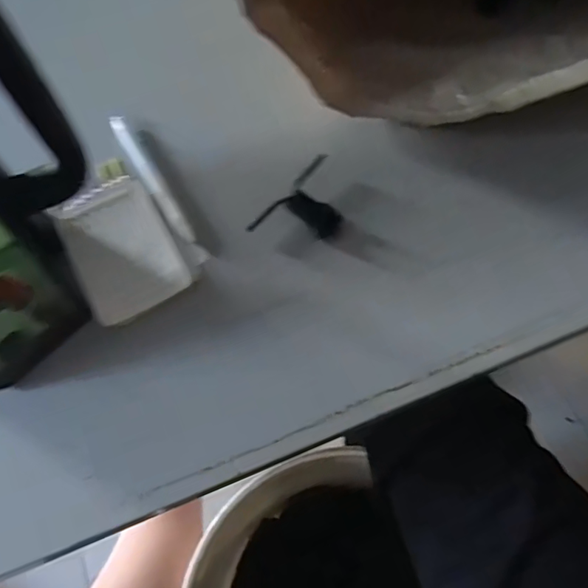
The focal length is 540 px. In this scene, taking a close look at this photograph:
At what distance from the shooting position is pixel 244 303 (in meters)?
0.377

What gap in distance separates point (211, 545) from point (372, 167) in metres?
0.367

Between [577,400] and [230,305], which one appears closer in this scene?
[230,305]

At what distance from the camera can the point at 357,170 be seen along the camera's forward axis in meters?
0.418

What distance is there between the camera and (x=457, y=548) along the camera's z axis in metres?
0.401

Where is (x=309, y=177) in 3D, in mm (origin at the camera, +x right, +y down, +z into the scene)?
(12, -88, 406)

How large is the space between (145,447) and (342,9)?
403mm

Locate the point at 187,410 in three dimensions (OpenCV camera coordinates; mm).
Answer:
(-70, 76, 353)

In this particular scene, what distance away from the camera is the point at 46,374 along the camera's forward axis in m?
0.359

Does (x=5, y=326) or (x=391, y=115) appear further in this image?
(x=391, y=115)

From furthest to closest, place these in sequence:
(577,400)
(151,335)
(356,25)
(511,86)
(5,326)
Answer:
1. (577,400)
2. (356,25)
3. (511,86)
4. (151,335)
5. (5,326)

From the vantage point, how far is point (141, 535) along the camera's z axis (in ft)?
1.805

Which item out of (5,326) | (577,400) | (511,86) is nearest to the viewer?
(5,326)

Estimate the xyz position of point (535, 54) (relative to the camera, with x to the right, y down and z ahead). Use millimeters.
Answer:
(212, -211, 473)

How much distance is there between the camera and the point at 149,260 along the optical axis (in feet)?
1.268

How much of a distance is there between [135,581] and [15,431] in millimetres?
237

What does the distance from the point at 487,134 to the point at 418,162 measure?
0.070 metres

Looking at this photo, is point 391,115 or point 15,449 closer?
point 15,449

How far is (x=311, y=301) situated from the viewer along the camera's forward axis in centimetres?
37.8

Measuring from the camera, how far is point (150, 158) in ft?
1.409

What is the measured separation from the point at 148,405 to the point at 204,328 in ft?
0.205

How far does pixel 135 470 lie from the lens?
0.339 meters
